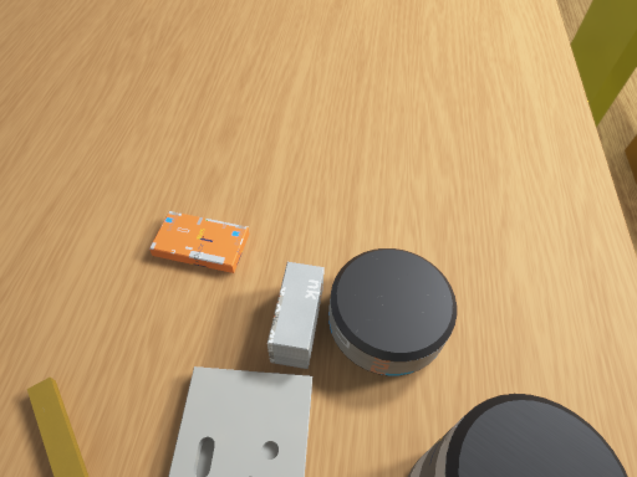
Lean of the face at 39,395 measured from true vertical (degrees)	90 deg
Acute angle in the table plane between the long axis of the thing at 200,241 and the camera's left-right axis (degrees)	13 deg
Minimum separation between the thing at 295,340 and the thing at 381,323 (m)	0.007 m
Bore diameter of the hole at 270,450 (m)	0.010 m
